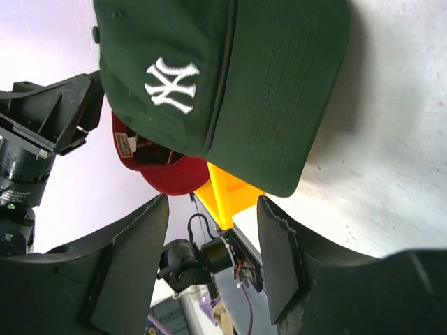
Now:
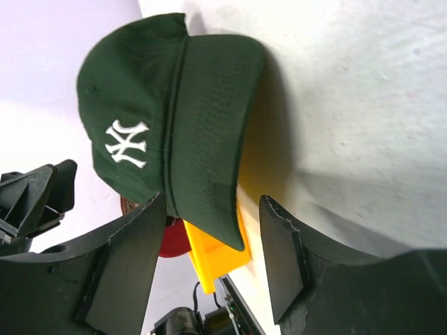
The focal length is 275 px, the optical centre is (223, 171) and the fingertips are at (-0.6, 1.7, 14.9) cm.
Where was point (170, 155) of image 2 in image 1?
[221, 103]
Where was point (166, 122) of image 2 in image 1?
[221, 67]
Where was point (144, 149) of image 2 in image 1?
[193, 94]
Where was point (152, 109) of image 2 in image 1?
[205, 51]
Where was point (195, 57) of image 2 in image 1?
out of view
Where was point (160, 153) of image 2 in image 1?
[210, 100]
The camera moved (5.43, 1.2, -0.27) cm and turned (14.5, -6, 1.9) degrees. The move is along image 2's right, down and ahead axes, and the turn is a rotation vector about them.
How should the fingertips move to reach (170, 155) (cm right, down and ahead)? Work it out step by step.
Same point in image 1: (221, 103)
Lens distortion: small
Corrected for the turn = (221, 103) rotated by (-14.5, 6, -1.9) degrees = (249, 173)
Shift in x = 249 - 170 = 79 px
Pixels from centre = 249 - 223 = 26 px
Depth = (focal length * move right - pixels from centre * move ahead) / shift = (275 * 5.43 - 26 * (-0.27)) / 79 = (1493.25 - (-7.02)) / 79 = 1500.27 / 79 = 19.0 cm
Right of the camera = (x - centre x) * depth / focal length = (170 - 223) * 19.0 / 275 = -3.7 cm
Down from the camera = (y - centre y) * depth / focal length = (155 - 171) * 19.0 / 275 = -1.1 cm
Offset = (right, down, depth) - fingertips = (-3.7, -1.1, 19.0) - (-0.6, 1.7, 14.9) = (-3.1, -2.8, 4.1) cm
Would closing now pinch that exact spot? no
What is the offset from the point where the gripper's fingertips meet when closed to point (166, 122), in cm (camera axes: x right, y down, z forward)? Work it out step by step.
Same point in image 1: (221, 67)
Lens distortion: small
Corrected for the turn = (221, 67) rotated by (-14.5, 6, -1.9) degrees = (247, 140)
Shift in x = 247 - 166 = 81 px
Pixels from centre = 247 - 223 = 24 px
Depth = (focal length * move right - pixels from centre * move ahead) / shift = (275 * 5.43 - 24 * (-0.27)) / 81 = (1493.25 - (-6.48)) / 81 = 1499.73 / 81 = 18.5 cm
Right of the camera = (x - centre x) * depth / focal length = (166 - 223) * 18.5 / 275 = -3.8 cm
Down from the camera = (y - centre y) * depth / focal length = (122 - 171) * 18.5 / 275 = -3.3 cm
Offset = (right, down, depth) - fingertips = (-3.8, -3.3, 18.5) - (-0.6, 1.7, 14.9) = (-3.2, -5.0, 3.6) cm
Would closing now pinch that exact spot? no
